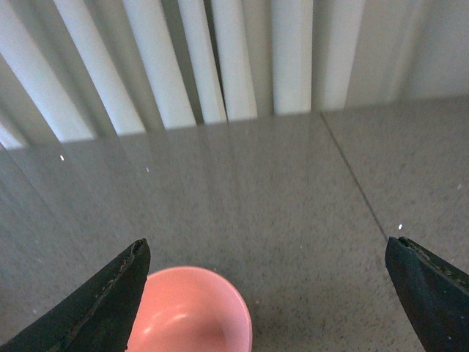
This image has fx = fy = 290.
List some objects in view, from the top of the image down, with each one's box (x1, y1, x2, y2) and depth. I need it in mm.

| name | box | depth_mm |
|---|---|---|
| white vertical blind | [212, 0, 257, 120] | 543 |
| white vertical blind | [124, 0, 195, 128] | 453 |
| white vertical blind | [272, 0, 313, 114] | 470 |
| white vertical blind | [179, 0, 226, 123] | 452 |
| white vertical blind | [0, 0, 96, 142] | 481 |
| white vertical blind | [54, 0, 144, 134] | 563 |
| white vertical blind | [312, 0, 366, 110] | 487 |
| white vertical blind | [399, 0, 469, 100] | 556 |
| white vertical blind | [0, 109, 28, 150] | 592 |
| pink plate | [127, 266, 252, 352] | 304 |

